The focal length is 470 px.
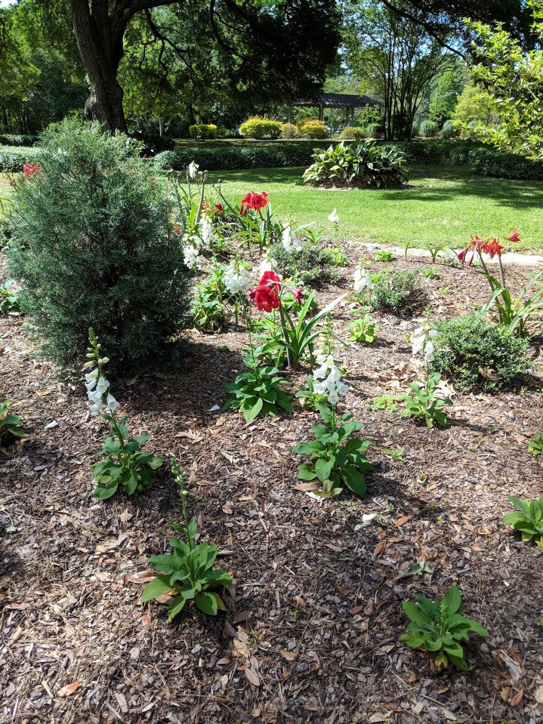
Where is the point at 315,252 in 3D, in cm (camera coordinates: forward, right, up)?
(527, 49, 122)

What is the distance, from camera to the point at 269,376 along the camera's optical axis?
307 centimetres

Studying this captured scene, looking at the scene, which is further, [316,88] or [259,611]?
[316,88]

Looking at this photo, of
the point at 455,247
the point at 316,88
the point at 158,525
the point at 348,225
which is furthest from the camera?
the point at 316,88

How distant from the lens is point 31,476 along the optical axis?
258 centimetres

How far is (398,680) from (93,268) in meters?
2.67

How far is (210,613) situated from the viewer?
68.4 inches

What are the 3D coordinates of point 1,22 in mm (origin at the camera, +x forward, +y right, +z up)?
(15156, -8677, 10900)

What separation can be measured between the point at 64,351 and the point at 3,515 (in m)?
1.11

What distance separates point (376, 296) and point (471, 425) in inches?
70.9

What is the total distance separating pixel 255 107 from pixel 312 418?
59.5 ft

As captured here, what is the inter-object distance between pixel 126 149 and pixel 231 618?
2.88 m

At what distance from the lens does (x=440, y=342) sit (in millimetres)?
3314

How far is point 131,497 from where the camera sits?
2396mm

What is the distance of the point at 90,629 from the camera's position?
1.86m

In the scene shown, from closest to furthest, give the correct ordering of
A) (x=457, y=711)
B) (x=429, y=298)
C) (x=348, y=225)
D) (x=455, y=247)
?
(x=457, y=711) < (x=429, y=298) < (x=455, y=247) < (x=348, y=225)

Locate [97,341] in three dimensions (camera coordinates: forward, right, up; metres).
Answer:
(3.11, -1.15, 0.13)

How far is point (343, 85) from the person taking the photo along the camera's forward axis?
65188 millimetres

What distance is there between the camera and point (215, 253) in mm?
5762

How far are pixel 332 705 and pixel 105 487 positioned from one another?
1.40 meters

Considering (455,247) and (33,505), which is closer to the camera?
(33,505)

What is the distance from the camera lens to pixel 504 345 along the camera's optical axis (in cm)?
325

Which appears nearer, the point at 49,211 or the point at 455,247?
the point at 49,211
